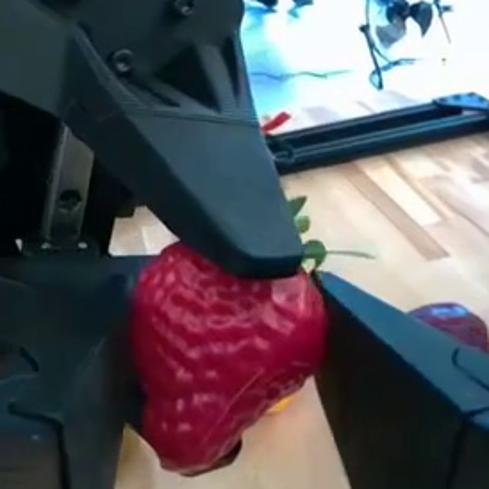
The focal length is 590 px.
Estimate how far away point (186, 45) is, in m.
0.129
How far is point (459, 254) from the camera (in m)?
0.515
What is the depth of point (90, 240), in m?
0.161
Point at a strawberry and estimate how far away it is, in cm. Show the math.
Position in the image: (225, 348)
Endpoints: (133, 347), (300, 386)
Apparent span = sqrt((300 - 133)^2 + (386 - 347)^2) = 171 px
True span: about 2.6 cm
Depth = focal length * true span / apparent span = 590 * 2.6 / 171 = 9.0 cm
